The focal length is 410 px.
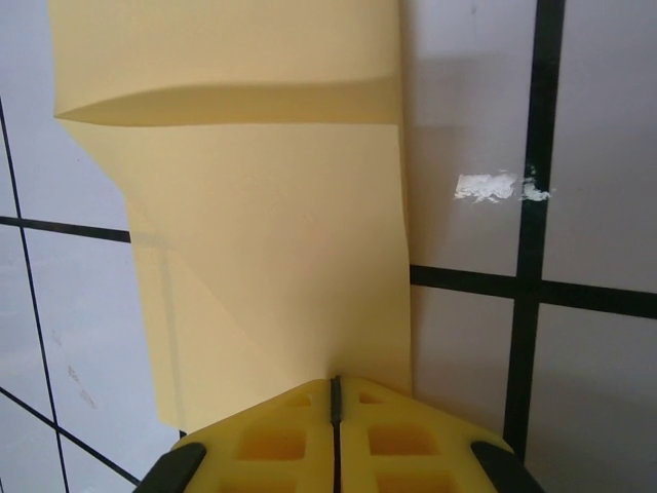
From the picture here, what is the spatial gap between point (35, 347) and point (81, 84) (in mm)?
132

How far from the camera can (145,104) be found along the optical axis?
4.37 inches

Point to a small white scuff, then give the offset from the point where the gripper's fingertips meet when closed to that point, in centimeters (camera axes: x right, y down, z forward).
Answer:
(482, 186), offset (2.5, -4.6, -2.3)

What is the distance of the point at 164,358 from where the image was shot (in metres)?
0.133

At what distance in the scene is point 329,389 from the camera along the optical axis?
8.2 centimetres

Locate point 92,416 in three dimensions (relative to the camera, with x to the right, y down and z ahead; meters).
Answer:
(-0.100, 0.070, 0.171)

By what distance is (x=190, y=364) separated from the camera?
12.6 centimetres

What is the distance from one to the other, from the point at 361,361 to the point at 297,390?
0.62 inches

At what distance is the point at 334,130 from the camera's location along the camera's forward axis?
0.258 feet

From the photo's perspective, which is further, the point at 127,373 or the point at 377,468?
the point at 127,373

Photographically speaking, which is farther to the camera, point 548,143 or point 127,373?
point 127,373

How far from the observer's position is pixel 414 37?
0.235 feet

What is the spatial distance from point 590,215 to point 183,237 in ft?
0.318

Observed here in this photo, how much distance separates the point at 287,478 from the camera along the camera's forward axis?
0.187ft

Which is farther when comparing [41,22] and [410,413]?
[41,22]

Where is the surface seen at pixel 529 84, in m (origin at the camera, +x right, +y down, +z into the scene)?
(0.032, -0.026, 0.063)

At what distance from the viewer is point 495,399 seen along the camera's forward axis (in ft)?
0.248

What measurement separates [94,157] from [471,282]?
4.86 inches
